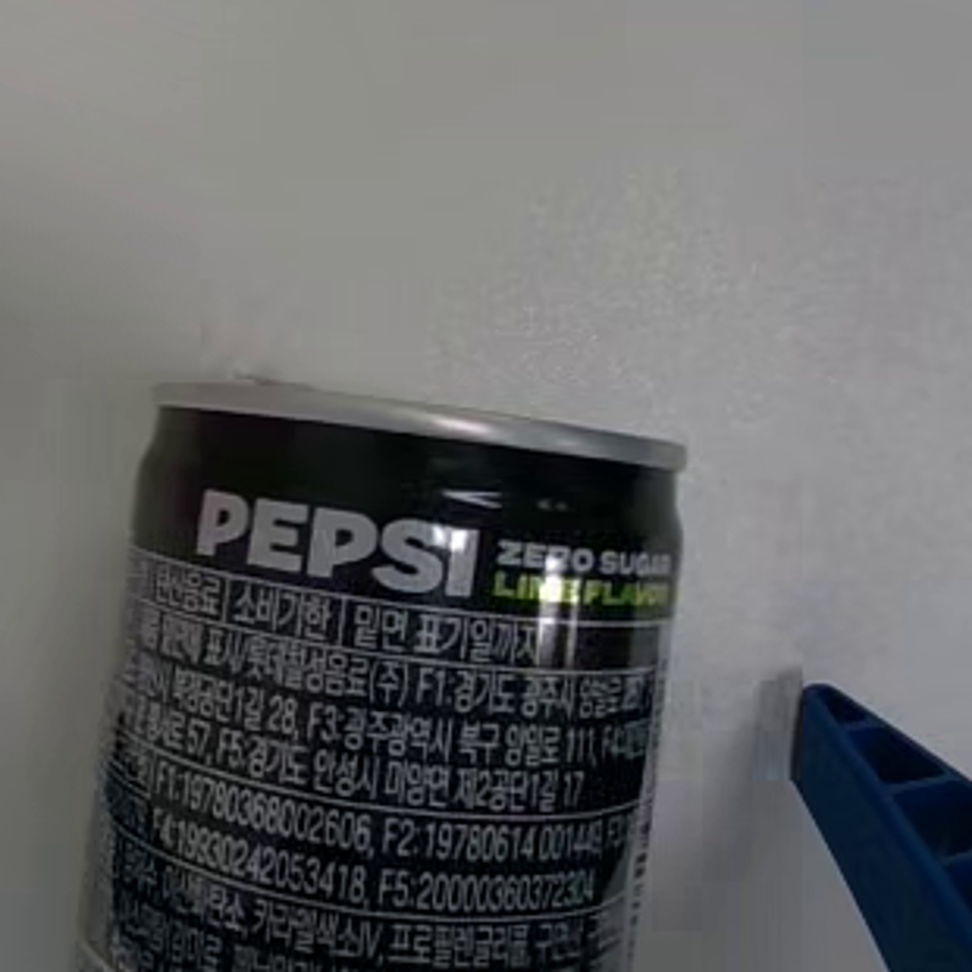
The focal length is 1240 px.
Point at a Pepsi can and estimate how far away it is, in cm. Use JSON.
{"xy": [371, 910], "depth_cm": 9.7}
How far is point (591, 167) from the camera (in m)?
0.143
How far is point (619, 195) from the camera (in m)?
0.143
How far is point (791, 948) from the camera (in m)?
0.138
